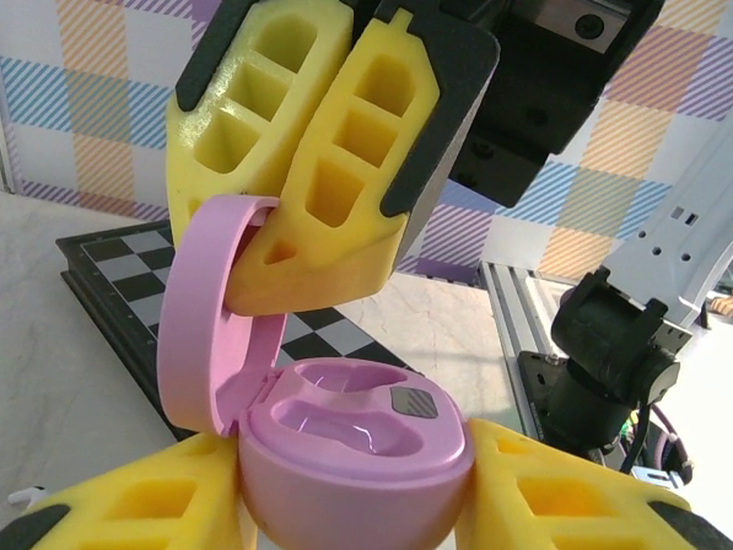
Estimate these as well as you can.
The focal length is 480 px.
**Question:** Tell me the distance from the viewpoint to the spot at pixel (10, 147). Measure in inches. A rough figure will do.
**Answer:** Approximately 27in

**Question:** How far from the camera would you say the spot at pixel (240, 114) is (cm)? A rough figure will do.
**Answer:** Approximately 9cm

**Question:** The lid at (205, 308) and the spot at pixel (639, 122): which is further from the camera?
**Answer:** The spot at pixel (639, 122)

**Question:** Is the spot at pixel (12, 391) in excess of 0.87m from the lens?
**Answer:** No

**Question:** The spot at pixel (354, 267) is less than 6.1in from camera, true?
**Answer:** Yes

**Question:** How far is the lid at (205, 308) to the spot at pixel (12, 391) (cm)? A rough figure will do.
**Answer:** Approximately 41cm

